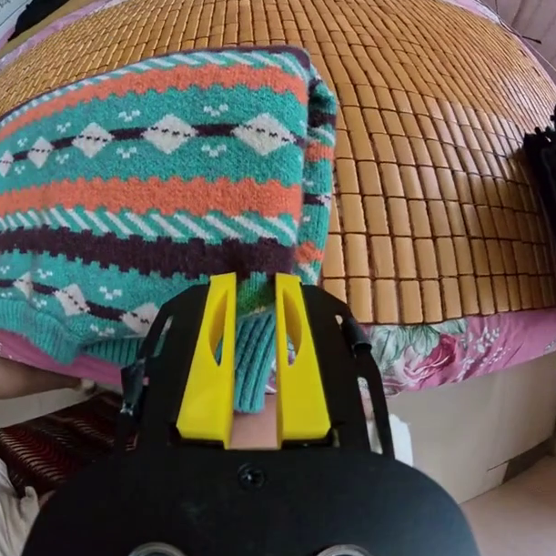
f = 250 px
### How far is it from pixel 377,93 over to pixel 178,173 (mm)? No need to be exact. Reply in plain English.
Around 280 mm, point to point.

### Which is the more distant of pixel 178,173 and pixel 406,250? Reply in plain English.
Pixel 406,250 is further.

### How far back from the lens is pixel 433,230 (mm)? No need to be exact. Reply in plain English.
I'd estimate 229 mm.

